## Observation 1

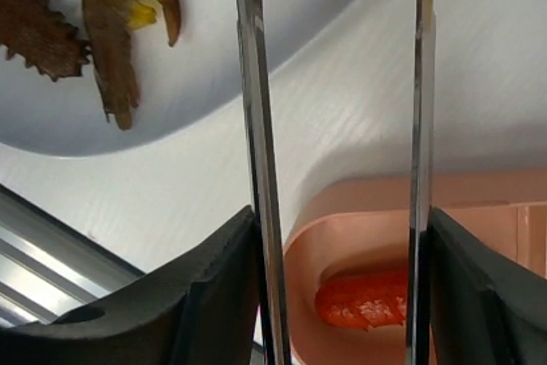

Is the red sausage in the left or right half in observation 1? Right
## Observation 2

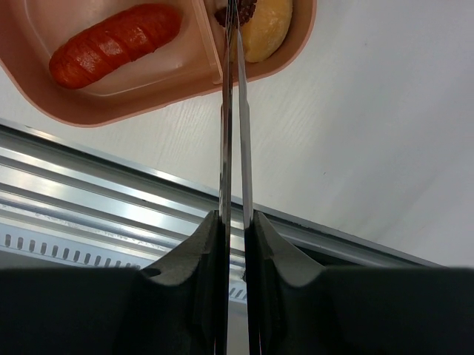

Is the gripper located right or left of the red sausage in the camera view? Right
